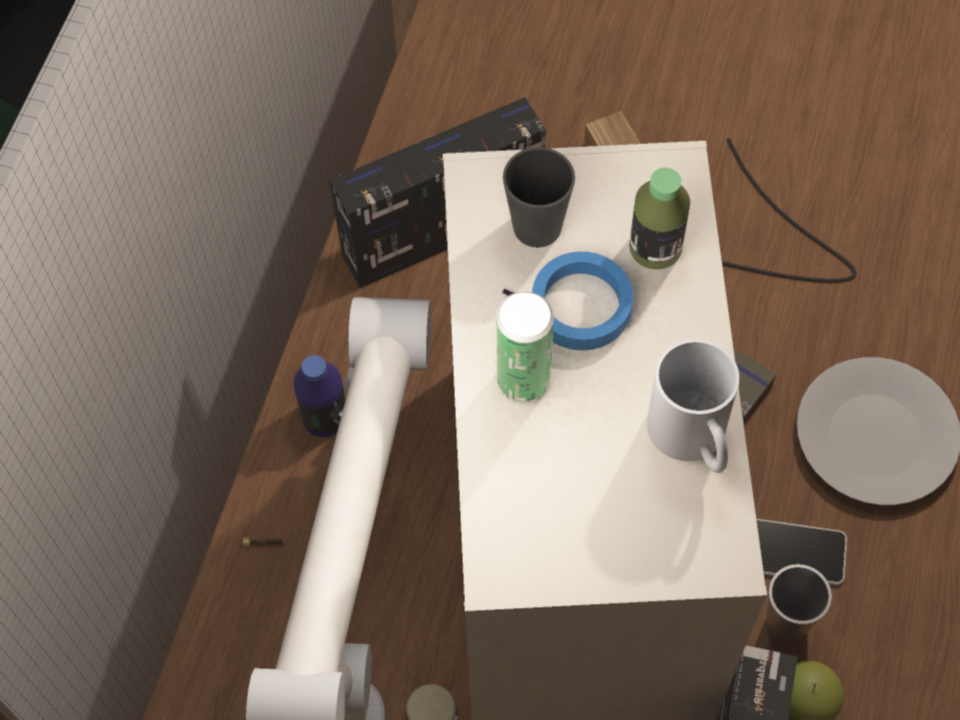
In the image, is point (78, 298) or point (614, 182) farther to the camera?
point (78, 298)

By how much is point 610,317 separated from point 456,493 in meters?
0.535

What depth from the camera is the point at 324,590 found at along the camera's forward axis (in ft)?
5.371

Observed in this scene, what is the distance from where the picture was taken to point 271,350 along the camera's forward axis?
9.353 ft

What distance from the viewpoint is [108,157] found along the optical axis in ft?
6.378

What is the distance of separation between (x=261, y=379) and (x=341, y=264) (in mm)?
572

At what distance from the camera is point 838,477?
2.143m

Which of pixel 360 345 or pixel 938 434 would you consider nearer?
pixel 360 345

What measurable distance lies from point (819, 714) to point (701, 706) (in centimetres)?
16.2

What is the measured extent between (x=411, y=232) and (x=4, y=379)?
24.77 inches

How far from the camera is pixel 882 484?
214.5 cm

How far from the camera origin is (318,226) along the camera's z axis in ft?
9.697

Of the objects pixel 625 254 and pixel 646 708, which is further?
pixel 646 708

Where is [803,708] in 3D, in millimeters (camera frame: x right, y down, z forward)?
(377, 406, 1956)

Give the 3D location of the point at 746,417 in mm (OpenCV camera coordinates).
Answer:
(347, 75, 2188)

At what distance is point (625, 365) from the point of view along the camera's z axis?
65.72 inches

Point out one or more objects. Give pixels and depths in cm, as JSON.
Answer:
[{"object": "mug", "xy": [694, 388], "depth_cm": 164.4}, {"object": "can", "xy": [524, 346], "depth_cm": 154.3}]

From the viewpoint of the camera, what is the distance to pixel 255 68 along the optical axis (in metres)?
2.394
